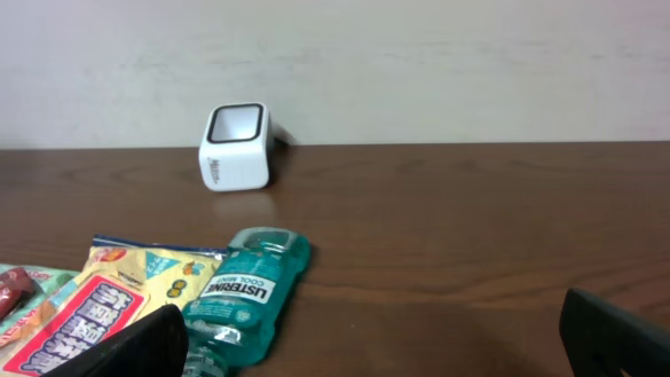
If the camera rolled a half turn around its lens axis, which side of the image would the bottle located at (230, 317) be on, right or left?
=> right
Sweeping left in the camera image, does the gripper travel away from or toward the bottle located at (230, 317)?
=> toward
